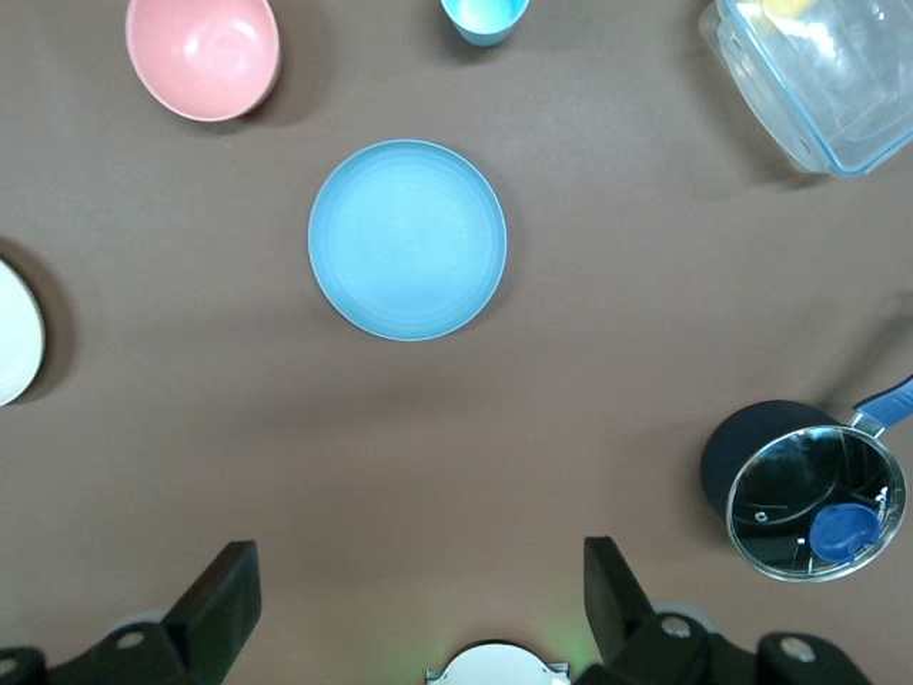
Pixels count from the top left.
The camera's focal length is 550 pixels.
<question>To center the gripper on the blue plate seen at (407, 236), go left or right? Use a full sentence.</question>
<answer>To center on the blue plate, the arm must translate left.</answer>
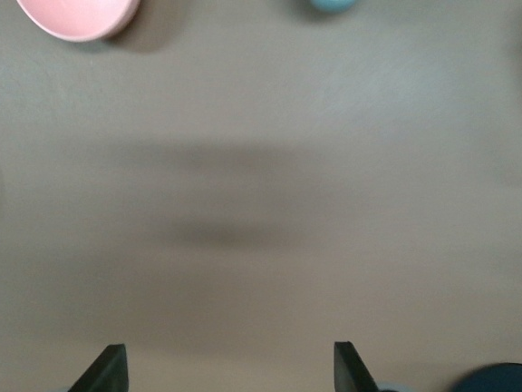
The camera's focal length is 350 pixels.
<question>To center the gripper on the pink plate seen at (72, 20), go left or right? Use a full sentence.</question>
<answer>To center on the pink plate, the arm must translate left.</answer>
